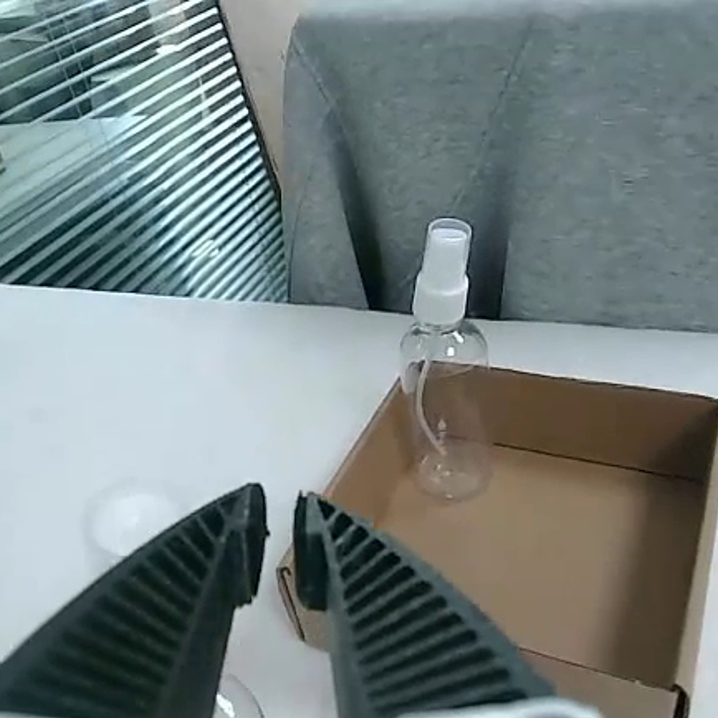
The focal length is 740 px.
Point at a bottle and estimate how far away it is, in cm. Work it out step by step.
Position in the image: (444, 346)
Opposite edges: (402, 360), (486, 357)
Span in the image = √((486 - 402)² + (360 - 357)²) = 84 px
Actual span ≈ 4.5 cm
Depth = focal length × actual span / span in the image = 740 × 4.5 / 84 = 39.6 cm
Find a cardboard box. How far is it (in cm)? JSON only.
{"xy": [583, 550], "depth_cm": 40.8}
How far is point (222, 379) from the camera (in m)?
0.585
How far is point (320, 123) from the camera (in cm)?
56.0
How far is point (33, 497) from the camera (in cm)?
51.0
